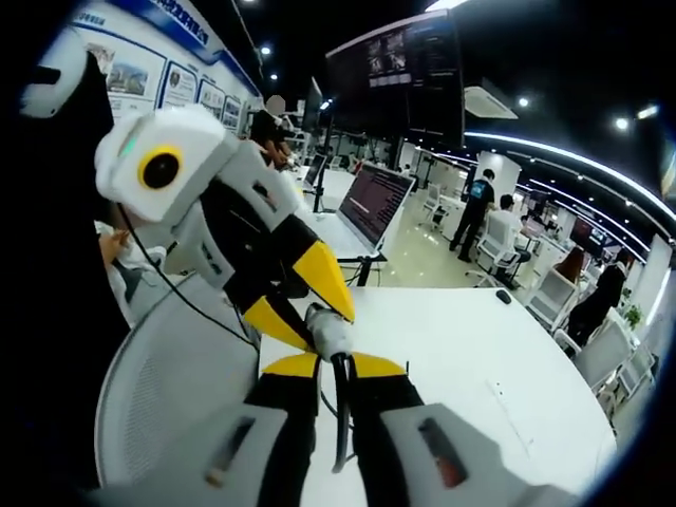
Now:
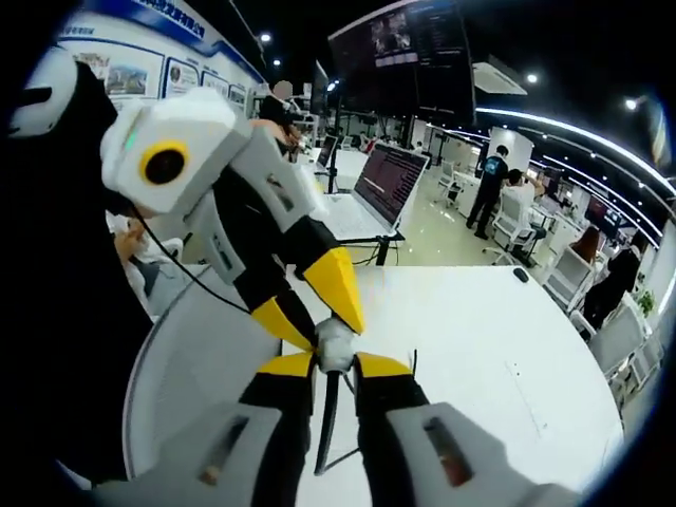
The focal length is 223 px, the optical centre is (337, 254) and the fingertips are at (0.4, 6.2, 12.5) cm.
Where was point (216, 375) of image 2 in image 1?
[191, 388]
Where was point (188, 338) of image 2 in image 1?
[164, 347]
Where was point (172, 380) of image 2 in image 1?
[146, 389]
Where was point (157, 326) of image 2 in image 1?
[134, 333]
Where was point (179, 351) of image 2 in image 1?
[154, 359]
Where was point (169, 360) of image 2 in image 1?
[144, 368]
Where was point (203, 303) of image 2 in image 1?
[180, 313]
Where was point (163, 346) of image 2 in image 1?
[138, 354]
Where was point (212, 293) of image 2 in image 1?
[190, 304]
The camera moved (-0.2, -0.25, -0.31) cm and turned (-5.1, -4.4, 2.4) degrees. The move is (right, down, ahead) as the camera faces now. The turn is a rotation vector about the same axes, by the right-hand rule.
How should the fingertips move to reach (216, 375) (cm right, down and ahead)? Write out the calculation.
In image 1: (191, 388)
Lens distortion: too large to triangulate
Depth ≈ 24.4 cm
Right of the camera ≈ -16.9 cm
Down from the camera ≈ 16.9 cm
From the fingertips = (right, down, depth) - fingertips = (-16.9, 16.9, 24.4) - (0.4, 6.2, 12.5) = (-17.3, 10.7, 11.9) cm
Between the fingers? no
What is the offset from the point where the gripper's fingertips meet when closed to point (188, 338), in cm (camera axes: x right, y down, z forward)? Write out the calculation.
In image 1: (164, 347)
Lens distortion: too large to triangulate
Depth ≈ 22.8 cm
Right of the camera ≈ -19.3 cm
Down from the camera ≈ 10.9 cm
From the fingertips = (right, down, depth) - fingertips = (-19.3, 10.9, 22.8) - (0.4, 6.2, 12.5) = (-19.7, 4.7, 10.3) cm
Between the fingers? no
